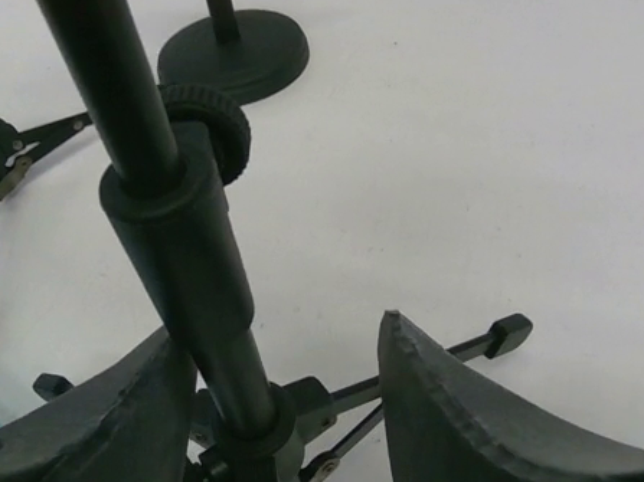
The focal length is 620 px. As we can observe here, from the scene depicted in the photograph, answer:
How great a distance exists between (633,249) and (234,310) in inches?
9.59

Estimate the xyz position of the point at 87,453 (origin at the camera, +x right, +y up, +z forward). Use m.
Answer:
(-0.027, -0.024, 0.068)

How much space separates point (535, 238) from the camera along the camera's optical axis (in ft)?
1.010

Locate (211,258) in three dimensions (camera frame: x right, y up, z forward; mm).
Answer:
(-19, -3, 102)

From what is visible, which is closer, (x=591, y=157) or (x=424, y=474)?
(x=424, y=474)

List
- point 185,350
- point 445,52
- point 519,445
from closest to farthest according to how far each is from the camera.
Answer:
point 519,445, point 185,350, point 445,52

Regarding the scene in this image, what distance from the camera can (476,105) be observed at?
386 millimetres

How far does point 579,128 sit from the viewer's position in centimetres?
36.1

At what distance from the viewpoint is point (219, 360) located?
0.124 metres

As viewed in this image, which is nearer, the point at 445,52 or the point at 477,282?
the point at 477,282

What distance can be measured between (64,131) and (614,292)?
0.324m

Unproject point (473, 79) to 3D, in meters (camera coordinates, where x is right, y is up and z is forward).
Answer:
(0.096, 0.104, 0.405)

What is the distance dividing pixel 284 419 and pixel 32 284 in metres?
0.221

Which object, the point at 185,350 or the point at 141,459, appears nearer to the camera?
the point at 141,459

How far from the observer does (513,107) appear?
382mm

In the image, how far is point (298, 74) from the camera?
1.410ft

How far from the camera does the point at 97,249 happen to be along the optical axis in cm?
33.6

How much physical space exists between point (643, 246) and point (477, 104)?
13.8 cm

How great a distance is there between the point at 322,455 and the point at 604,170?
0.217 m

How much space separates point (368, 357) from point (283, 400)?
114mm

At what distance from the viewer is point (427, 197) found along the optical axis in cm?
33.6

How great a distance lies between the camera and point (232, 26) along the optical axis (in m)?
0.429

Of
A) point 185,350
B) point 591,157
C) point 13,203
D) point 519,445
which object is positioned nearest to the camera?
point 519,445
